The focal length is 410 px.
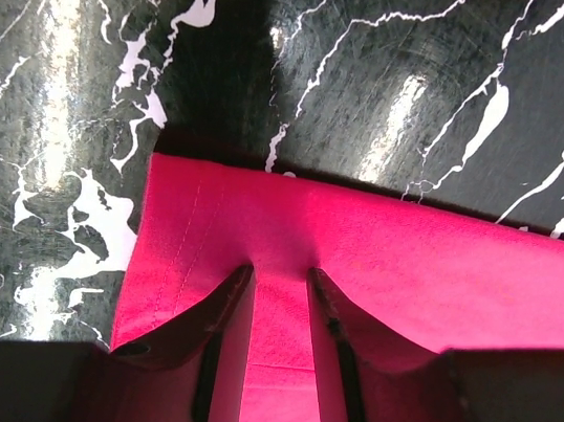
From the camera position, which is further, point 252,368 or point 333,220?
point 252,368

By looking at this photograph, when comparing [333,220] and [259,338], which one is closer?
[333,220]

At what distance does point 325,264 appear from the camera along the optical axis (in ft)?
0.509

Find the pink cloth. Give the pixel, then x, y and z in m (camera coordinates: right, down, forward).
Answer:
(416, 271), at (0.055, 0.025, 0.166)

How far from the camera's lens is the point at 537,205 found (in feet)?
0.539

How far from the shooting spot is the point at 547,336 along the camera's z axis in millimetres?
205

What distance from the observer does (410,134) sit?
13.3 centimetres

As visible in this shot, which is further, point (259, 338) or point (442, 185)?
point (259, 338)

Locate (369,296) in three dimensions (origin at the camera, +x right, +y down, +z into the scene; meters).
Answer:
(0.036, 0.036, 0.169)

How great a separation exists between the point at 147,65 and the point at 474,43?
0.092 metres

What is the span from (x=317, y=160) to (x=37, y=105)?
79 mm

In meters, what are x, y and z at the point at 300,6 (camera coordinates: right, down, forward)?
(0.005, -0.052, 0.104)

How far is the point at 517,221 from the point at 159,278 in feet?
0.470

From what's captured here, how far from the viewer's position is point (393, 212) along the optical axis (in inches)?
5.83

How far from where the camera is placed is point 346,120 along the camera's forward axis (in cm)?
12.5

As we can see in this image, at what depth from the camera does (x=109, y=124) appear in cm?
11.1

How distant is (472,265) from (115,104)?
0.482ft

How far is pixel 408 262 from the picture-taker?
162 millimetres
